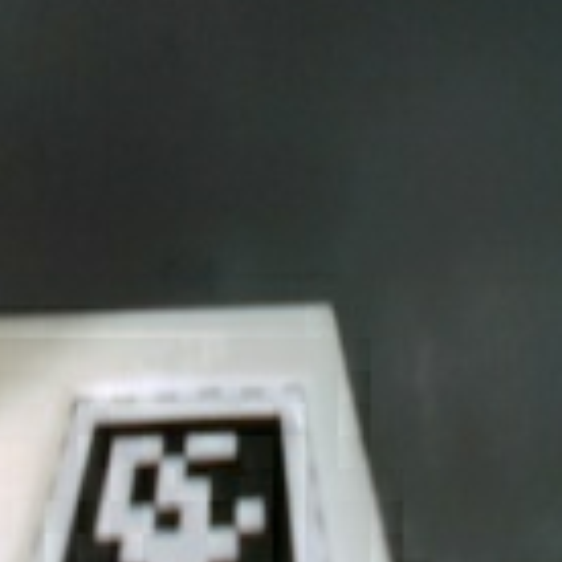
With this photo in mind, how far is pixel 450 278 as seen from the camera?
15.9 centimetres

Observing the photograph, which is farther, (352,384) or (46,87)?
(352,384)

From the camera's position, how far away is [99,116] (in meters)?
0.14

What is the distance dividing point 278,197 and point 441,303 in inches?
1.72

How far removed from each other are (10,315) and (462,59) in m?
0.11

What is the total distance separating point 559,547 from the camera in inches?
7.09

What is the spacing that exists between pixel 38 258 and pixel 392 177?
0.08m

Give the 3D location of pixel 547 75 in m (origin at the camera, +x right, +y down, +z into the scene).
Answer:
(0.061, -0.027, 0.152)

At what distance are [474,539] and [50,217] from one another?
0.12 metres

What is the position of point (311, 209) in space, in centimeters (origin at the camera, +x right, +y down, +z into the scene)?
(0.7, -0.9, 15.1)

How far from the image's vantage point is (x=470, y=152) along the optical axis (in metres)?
0.15

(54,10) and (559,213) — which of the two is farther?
(559,213)

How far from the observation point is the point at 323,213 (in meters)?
0.15

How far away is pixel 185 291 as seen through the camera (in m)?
0.15

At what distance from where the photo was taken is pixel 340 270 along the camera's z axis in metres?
0.15

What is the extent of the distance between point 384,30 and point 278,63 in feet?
0.08

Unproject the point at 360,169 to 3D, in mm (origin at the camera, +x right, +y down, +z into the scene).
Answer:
(18, -15, 151)

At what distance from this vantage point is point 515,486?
174 mm

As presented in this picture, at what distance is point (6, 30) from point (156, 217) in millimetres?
39

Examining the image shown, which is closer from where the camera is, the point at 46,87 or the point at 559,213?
the point at 46,87

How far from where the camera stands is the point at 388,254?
0.512 feet
